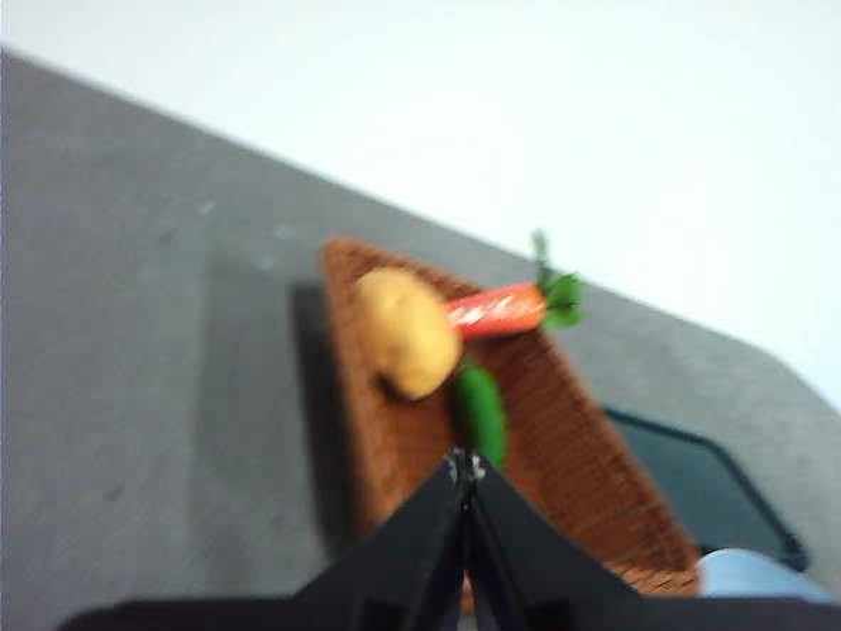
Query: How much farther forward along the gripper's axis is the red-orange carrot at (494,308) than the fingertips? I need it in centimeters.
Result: That'd be 36.3 cm.
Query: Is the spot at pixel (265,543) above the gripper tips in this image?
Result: No.
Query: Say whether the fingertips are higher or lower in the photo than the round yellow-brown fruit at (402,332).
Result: The fingertips are lower in the photo.
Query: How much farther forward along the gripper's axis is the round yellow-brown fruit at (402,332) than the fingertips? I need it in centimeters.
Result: That'd be 26.8 cm.
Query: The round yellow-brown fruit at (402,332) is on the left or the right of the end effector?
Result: The round yellow-brown fruit at (402,332)? left.
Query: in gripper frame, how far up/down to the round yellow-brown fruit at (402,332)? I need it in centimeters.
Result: It's 6.5 cm down.
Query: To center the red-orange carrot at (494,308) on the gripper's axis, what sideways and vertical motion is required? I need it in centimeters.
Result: Move the gripper 2.2 cm to the right and 7.8 cm down.
